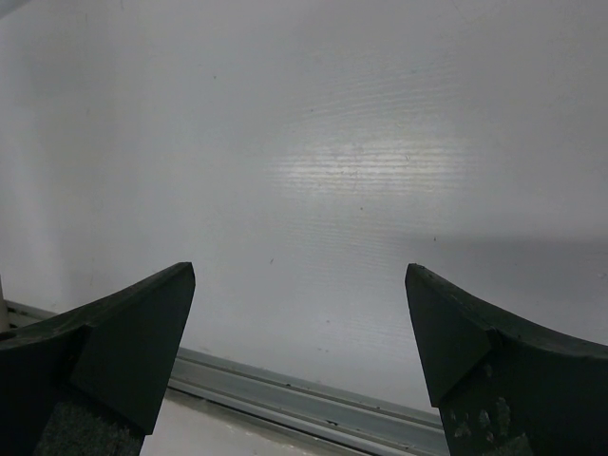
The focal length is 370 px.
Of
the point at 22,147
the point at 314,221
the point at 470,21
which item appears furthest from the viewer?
the point at 22,147

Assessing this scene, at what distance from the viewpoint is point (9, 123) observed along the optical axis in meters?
0.538

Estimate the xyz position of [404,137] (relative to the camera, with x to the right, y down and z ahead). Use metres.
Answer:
(0.067, -0.064, 0.271)

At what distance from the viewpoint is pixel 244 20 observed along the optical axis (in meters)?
0.325

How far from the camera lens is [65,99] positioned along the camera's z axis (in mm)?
466

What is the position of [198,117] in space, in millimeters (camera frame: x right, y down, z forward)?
(-112, -105, 363)

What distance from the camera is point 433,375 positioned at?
11.5cm

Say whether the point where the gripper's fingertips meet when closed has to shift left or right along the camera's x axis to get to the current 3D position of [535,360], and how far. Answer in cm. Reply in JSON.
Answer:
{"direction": "right", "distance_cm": 4.4}

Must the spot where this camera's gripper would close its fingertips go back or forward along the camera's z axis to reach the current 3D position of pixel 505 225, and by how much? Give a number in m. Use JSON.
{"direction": "forward", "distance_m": 0.097}

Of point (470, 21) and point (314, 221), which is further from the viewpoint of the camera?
point (314, 221)

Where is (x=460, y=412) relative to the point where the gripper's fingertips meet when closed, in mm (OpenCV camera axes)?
(44, 29, -54)

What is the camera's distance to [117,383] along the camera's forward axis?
0.093 meters

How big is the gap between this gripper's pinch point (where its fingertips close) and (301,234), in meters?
0.174

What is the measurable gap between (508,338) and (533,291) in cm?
19.9

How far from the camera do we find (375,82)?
0.906 feet

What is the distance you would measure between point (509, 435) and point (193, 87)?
1.221 feet

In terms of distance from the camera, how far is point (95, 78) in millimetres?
432

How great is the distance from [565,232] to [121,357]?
0.250 meters

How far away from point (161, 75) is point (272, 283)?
9.54 inches

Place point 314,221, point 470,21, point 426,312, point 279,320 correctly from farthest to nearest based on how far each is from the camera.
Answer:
point 279,320
point 314,221
point 470,21
point 426,312

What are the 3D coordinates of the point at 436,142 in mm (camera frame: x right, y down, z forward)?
(87, -58, 261)

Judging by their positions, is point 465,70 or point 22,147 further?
point 22,147

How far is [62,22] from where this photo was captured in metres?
0.450

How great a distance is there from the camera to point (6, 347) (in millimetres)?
65

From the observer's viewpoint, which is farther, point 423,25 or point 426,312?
point 423,25

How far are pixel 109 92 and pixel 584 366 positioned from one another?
0.490m

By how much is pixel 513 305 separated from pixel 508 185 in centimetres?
8.1
